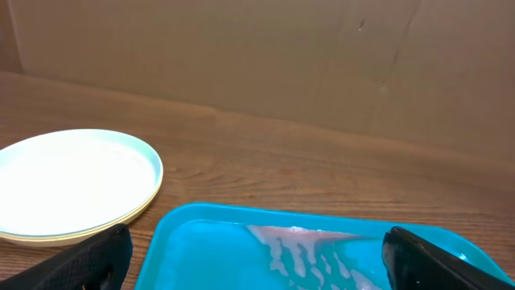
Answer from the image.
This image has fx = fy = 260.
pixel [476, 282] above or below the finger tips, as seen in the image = below
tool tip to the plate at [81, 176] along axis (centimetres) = 20.7
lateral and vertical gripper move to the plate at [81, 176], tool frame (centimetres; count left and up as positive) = 22.4, -10.7
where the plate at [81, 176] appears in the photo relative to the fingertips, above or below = above
